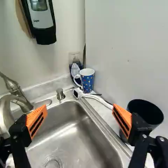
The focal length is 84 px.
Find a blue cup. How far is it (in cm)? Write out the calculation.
Pixel: (88, 83)
Endpoints: (82, 89), (84, 68)
Span in the image = sqrt((84 - 82)**2 + (89 - 68)**2) = 21 px
True span ~ 12.8 cm
Distance = focal length * true span / span in the image = 84 * 12.8 / 21 = 51.2 cm
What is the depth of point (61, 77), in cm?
57.4
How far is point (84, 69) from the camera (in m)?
0.518
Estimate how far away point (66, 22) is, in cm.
42.4
